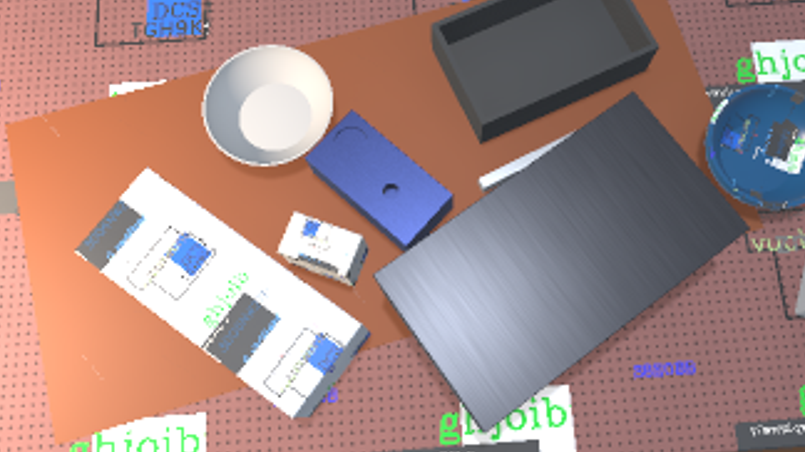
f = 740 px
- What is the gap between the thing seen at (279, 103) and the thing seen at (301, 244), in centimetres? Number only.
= 5.4
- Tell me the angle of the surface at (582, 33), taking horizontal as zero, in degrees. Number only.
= 0
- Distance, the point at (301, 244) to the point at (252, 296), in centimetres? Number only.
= 6.1
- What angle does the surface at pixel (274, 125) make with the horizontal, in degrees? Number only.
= 0
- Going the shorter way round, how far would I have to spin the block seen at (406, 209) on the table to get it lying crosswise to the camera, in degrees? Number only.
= 42
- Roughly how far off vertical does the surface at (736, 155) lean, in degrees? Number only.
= 89
